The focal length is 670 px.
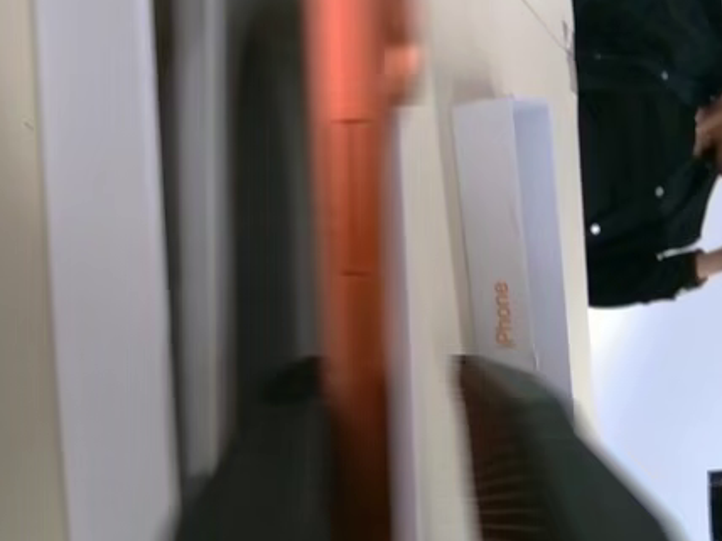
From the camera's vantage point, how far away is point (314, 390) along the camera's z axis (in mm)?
81

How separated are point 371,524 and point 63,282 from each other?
0.175 ft

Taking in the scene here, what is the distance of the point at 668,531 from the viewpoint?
0.209ft

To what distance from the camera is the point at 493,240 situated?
29.1 centimetres

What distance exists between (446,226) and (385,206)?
7.32 inches

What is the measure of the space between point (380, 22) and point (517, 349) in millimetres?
241

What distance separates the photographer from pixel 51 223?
0.297 feet

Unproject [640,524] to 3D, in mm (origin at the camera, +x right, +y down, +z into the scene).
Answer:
(27, 25, 63)

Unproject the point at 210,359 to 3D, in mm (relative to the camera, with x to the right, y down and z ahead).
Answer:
(-22, 13, 97)

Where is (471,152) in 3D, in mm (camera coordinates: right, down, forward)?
(45, -49, 282)

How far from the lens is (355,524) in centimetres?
7.9

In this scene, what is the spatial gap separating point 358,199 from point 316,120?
0.012 m

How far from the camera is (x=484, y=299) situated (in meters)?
0.290

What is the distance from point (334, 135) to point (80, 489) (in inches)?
2.40

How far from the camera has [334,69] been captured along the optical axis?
3.30 inches

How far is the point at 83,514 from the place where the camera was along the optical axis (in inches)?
3.59

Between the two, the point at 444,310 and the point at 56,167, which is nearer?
the point at 56,167

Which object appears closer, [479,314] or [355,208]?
[355,208]

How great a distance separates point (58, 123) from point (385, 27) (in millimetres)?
46

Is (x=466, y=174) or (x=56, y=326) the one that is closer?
(x=56, y=326)

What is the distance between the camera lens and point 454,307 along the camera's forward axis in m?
0.268
